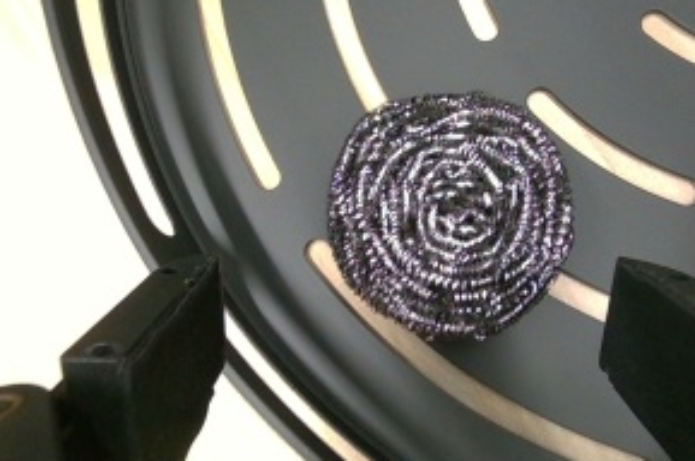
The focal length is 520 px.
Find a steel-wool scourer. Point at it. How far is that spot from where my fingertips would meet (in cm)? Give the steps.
Where the fingertips would meet: at (403, 275), depth ~ 11.2 cm
Steel-wool scourer: at (453, 212), depth ~ 12.0 cm
Forward = object depth - fingertip depth = 12.0 - 11.2 = 0.8 cm
Right of the fingertips ~ 1.2 cm
Down from the fingertips ~ -1.4 cm
Total distance = sqrt(forward**2 + right**2 + down**2) = sqrt(0.8**2 + 1.2**2 + (-1.4)**2) = 2.0 cm
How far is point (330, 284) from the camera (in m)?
0.161
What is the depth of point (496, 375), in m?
0.154
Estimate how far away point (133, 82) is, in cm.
16.7
